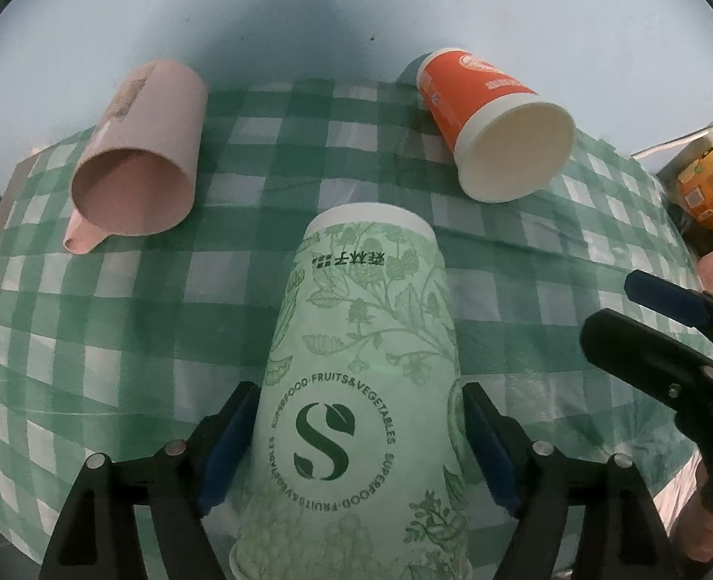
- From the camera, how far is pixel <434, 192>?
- 18.9 centimeters
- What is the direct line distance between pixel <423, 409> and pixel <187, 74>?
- 21.6 centimeters
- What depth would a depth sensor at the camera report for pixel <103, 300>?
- 13.7 centimeters
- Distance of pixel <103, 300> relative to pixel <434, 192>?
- 21.8 centimeters
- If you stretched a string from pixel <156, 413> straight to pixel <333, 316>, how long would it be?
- 11.5 centimeters
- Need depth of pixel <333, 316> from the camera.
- 8.7 centimeters
